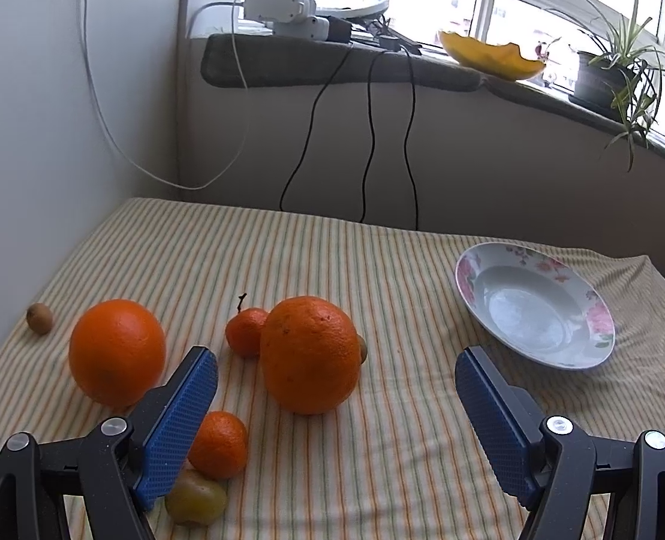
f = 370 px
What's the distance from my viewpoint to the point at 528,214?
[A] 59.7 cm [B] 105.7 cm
A
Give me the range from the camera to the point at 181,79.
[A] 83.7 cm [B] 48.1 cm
B
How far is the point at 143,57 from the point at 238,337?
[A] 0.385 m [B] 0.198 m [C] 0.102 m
A
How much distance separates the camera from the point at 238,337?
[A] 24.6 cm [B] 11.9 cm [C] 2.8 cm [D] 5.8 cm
A
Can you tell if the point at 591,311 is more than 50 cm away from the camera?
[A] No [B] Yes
A
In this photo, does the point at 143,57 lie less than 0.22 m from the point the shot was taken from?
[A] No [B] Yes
A
